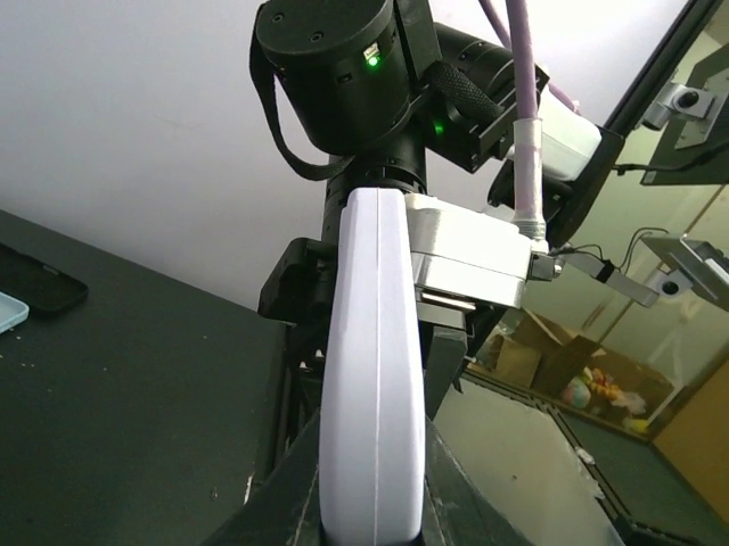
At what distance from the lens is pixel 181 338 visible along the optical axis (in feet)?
1.806

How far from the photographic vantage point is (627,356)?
294.8 centimetres

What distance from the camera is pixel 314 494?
0.064m

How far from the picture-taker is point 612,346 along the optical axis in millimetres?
2904

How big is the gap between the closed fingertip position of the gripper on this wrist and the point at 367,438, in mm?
35

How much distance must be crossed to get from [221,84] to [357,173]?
1.609 feet

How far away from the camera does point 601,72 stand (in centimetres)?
66.4

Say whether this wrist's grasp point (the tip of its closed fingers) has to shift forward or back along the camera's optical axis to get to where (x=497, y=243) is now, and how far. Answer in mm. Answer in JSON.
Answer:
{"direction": "forward", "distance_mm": 42}

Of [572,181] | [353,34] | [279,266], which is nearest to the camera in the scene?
[353,34]

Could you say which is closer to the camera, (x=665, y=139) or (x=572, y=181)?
(x=572, y=181)

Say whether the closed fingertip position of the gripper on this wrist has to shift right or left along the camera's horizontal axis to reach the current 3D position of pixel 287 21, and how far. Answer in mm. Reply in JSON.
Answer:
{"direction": "left", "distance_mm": 34}

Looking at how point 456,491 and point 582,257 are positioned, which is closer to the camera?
point 456,491

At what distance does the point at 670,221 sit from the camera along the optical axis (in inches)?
97.54

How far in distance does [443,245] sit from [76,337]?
18.71 inches

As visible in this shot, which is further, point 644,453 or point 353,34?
point 644,453

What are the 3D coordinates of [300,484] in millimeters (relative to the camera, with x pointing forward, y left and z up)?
(63, 9, -29)

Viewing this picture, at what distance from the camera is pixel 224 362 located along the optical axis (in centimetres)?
55.2

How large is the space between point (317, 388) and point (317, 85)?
0.134 metres

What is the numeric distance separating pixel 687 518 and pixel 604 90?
270.0 centimetres

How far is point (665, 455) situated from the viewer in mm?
3032

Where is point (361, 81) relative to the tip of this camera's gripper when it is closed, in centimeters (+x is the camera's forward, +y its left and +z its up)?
(9.2, 0.2, 11.5)

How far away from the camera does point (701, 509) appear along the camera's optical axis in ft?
8.444

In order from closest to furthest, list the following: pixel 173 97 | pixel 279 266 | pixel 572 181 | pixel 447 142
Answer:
1. pixel 279 266
2. pixel 447 142
3. pixel 572 181
4. pixel 173 97

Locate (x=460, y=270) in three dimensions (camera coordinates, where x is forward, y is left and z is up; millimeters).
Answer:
(133, -28, 2)

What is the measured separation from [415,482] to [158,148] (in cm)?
69.6

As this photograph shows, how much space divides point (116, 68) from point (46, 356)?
403 millimetres

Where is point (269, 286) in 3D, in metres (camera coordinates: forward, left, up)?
(0.203, 0.044, -0.005)
